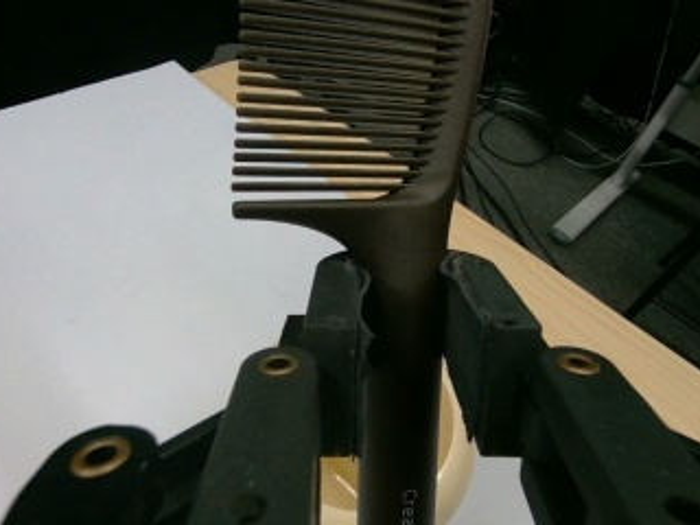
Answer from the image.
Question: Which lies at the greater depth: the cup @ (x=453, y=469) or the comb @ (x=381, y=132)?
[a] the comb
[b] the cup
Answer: b

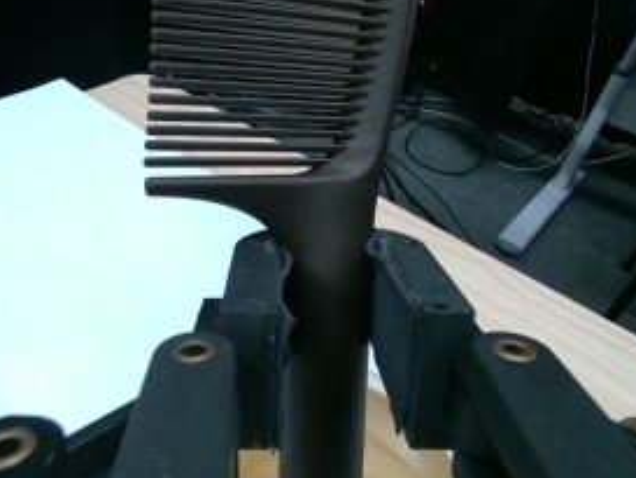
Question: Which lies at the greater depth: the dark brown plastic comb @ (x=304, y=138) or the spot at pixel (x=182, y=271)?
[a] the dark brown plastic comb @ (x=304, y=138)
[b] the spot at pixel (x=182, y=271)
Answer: b

